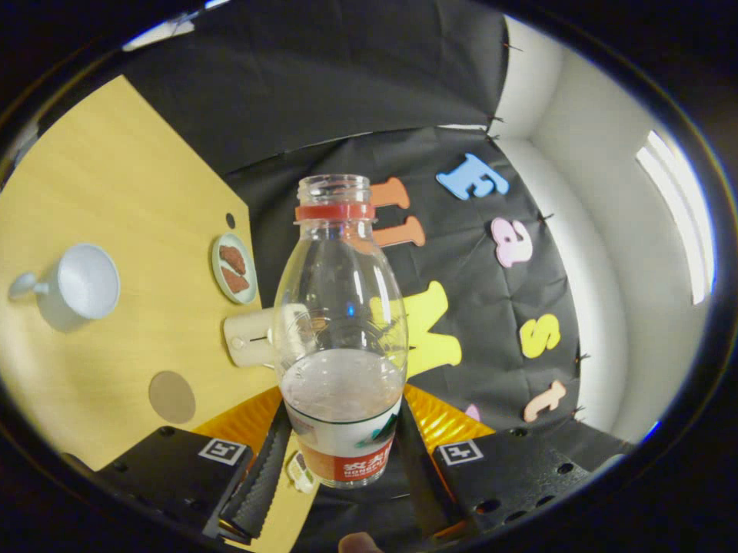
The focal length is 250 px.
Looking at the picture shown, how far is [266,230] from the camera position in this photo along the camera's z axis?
89.8 cm

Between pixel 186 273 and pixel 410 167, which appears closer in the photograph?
pixel 186 273

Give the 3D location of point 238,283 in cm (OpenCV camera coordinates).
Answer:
(-34.2, 2.0, 60.2)

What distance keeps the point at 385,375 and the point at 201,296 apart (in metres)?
0.51

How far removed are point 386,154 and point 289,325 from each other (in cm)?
120.4

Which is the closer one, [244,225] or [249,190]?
[244,225]

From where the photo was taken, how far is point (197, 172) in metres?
0.55

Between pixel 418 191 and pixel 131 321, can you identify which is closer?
pixel 131 321

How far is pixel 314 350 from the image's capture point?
8.9cm

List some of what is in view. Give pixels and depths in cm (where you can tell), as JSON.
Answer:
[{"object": "clear plastic bottle", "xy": [339, 331]}, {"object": "white cup", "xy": [79, 286]}, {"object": "wooden table", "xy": [106, 192]}, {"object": "round brownish coaster", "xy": [171, 396], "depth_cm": 26.0}, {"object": "small plate", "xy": [233, 268], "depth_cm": 60.7}]

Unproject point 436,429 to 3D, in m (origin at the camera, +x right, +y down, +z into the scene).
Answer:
(0.031, 0.074, 0.086)

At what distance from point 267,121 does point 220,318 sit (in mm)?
895

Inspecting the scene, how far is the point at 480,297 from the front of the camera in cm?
96.0

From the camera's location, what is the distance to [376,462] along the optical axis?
0.10 meters

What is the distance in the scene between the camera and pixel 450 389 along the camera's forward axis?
2.702 feet

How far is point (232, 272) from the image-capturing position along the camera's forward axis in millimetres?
590

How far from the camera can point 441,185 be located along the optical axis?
1101mm

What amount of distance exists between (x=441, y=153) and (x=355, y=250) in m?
1.37
